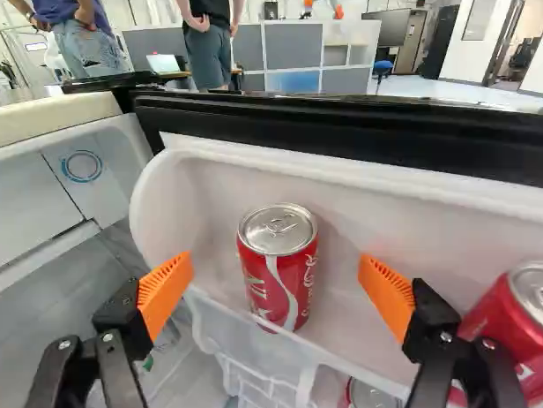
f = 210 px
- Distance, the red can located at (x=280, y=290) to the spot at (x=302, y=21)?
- 3.672 m
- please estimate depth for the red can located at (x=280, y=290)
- 0.143 m
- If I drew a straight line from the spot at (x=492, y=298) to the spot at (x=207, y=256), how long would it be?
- 0.232 m
